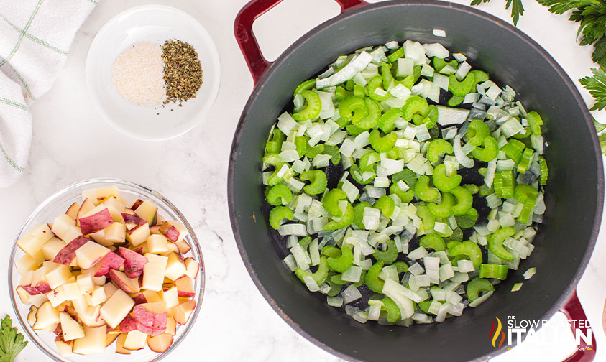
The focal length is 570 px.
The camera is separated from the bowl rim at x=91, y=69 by 49.0cm.
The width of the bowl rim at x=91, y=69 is 11.5cm.
